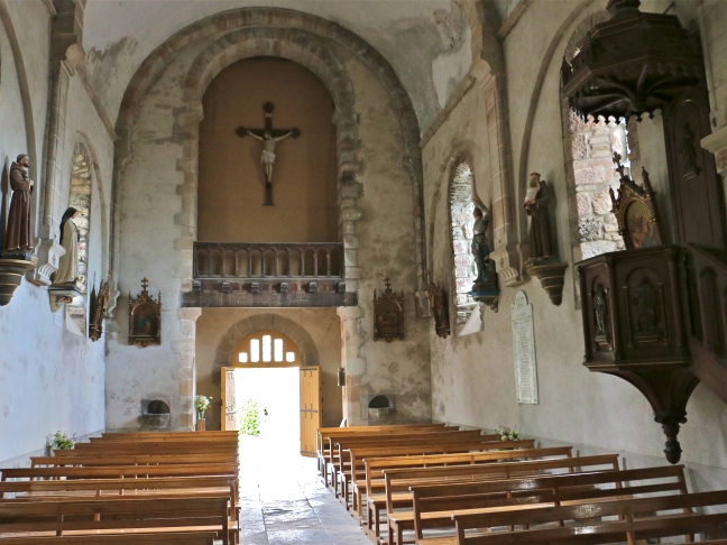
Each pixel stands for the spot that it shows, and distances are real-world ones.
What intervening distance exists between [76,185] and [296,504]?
581cm

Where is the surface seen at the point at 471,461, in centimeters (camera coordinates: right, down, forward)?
(102, 178, 658)

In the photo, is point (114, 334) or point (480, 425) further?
point (114, 334)

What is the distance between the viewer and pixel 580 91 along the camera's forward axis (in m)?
5.42

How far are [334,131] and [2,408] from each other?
8950 mm

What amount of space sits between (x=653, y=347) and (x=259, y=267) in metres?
8.68

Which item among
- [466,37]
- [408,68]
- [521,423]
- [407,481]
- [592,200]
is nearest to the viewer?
[407,481]

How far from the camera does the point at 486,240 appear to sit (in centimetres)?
931

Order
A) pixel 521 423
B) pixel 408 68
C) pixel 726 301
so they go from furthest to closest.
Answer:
1. pixel 408 68
2. pixel 521 423
3. pixel 726 301

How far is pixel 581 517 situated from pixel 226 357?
10989mm

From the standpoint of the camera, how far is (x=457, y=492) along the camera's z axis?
4554 mm

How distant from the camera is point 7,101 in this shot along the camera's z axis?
22.7ft

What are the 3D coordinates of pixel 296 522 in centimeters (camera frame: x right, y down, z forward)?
(-68, 254, 707)

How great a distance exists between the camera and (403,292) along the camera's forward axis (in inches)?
496

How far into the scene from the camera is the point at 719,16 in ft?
16.3

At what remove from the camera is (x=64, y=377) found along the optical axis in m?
8.90

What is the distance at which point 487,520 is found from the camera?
362cm

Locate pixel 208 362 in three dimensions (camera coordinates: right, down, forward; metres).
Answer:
(-3.13, 1.82, 13.94)

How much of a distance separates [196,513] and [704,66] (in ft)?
15.6

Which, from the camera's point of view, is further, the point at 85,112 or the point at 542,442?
the point at 85,112

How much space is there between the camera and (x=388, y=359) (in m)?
12.4

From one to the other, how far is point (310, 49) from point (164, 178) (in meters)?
3.69

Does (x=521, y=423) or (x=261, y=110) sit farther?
(x=261, y=110)
